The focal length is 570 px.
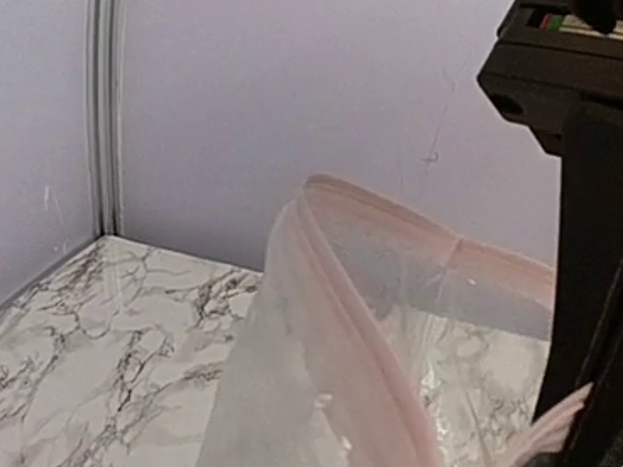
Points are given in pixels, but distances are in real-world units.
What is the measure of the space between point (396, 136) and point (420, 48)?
10.6cm

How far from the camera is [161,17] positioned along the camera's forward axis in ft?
2.27

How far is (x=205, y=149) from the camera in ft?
2.43

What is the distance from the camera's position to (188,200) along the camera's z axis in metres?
0.78

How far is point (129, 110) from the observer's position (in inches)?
29.85

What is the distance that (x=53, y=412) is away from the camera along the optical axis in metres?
0.48

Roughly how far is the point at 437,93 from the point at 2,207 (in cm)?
52.3

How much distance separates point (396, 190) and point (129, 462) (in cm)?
42.4

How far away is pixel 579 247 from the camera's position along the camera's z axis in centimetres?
9.2

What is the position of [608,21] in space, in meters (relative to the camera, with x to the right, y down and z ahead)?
(0.038, -0.030, 0.065)

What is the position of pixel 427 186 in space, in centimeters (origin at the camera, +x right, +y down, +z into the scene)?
(13.5, -5.6, 66.1)

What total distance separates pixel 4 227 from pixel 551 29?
2.218 feet

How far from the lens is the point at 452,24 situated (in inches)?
22.99

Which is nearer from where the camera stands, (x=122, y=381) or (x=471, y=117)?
(x=122, y=381)

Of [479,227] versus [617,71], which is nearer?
[617,71]

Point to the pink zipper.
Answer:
[361, 344]

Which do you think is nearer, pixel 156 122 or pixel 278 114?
pixel 278 114

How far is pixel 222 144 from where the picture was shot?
72.9cm
